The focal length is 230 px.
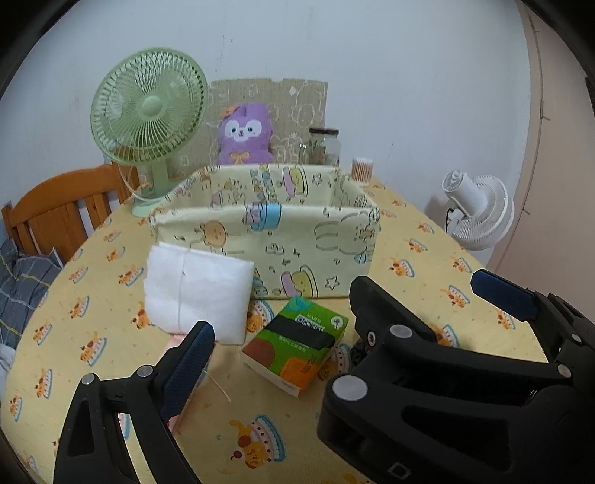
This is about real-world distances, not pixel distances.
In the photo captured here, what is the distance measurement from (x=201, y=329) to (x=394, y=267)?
0.819 ft

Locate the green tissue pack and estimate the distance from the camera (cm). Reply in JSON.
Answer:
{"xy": [298, 342], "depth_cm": 15.8}

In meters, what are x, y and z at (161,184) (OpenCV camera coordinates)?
(-0.303, -0.166, 0.416)

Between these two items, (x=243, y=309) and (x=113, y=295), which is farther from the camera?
(x=113, y=295)

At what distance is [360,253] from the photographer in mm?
197

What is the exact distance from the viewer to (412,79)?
19.43 inches

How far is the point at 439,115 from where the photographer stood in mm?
572

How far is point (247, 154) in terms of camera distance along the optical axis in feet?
1.582

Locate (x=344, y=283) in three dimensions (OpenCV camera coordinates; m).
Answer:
(0.042, 0.023, 0.217)

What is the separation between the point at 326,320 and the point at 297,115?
1.892 feet

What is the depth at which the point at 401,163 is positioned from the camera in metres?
0.667

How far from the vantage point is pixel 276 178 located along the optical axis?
0.295m

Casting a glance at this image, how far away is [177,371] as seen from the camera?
0.234 ft

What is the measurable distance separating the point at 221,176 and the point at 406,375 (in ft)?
1.003

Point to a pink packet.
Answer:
(175, 342)

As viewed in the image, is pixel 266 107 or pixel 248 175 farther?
pixel 266 107

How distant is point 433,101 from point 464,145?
23.8 cm

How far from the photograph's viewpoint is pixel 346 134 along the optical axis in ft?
1.946

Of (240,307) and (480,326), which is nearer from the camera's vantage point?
(240,307)
